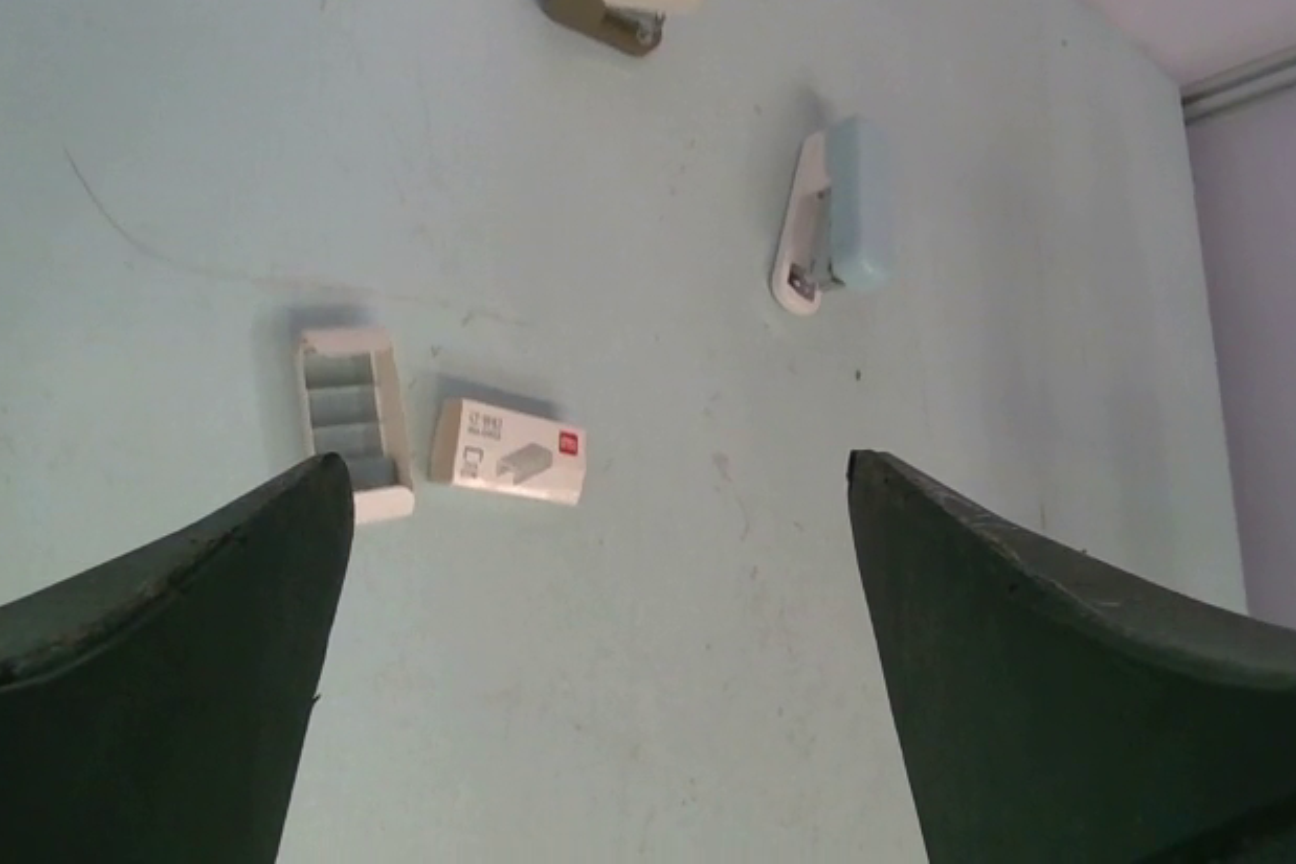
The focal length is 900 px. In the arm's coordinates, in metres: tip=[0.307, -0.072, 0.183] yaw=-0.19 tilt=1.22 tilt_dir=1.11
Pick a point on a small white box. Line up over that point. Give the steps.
Small white box: pixel (501, 450)
Spot straight below the gripper: (278, 533)
Gap right in the picture ≈ 0.069 m
Gap up in the picture ≈ 0.031 m
Picture right, in the arm's axes = (cos(yaw), sin(yaw)) = (cos(-0.19), sin(-0.19)) = (0.982, -0.189)
Picture up, in the arm's axes = (-sin(yaw), cos(yaw)) = (0.189, 0.982)
Move = gap right × picture right + gap up × picture up = 0.069 × (0.982, -0.189) + 0.031 × (0.189, 0.982) = (0.074, 0.017) m
Target = tip + move = (0.307, -0.072) + (0.074, 0.017) = (0.381, -0.055) m
Length of the move = √(0.074² + 0.017²) = 0.076 m
Lined up to begin with (within 0.02 m)? 0.076 ≥ 0.02, so no
